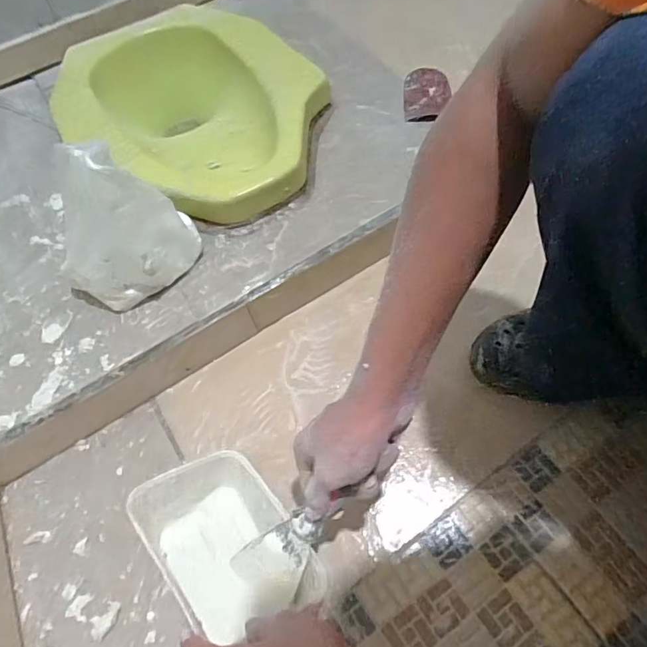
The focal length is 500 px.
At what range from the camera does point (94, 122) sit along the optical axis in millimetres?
697

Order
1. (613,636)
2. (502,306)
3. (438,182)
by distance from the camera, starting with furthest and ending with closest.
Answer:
(502,306) → (613,636) → (438,182)

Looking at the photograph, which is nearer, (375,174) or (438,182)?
(438,182)

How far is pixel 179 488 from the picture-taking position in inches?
20.03

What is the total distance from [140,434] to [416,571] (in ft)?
1.137

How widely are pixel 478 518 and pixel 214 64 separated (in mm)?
847

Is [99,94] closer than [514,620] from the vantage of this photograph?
No

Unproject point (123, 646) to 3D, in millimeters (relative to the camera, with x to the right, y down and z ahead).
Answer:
(-194, 314, 498)

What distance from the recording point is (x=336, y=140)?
28.18 inches

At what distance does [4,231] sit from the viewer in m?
0.690

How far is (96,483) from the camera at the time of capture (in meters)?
0.576

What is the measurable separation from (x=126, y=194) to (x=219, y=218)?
13.9cm

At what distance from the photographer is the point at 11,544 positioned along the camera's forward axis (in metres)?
0.552

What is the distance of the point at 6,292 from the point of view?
0.627 metres

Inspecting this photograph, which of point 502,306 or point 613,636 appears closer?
point 613,636

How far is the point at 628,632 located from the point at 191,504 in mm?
442

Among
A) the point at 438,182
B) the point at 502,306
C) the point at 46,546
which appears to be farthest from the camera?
the point at 502,306

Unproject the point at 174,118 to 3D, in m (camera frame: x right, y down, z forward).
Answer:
(-0.300, -0.415, 1.006)

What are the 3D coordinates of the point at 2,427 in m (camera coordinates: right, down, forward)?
(-0.338, 0.109, 0.539)

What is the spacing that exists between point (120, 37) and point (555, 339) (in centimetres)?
82.7

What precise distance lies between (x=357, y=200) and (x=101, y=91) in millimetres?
593

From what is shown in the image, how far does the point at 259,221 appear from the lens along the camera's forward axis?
64.3cm

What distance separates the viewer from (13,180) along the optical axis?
73.2 centimetres
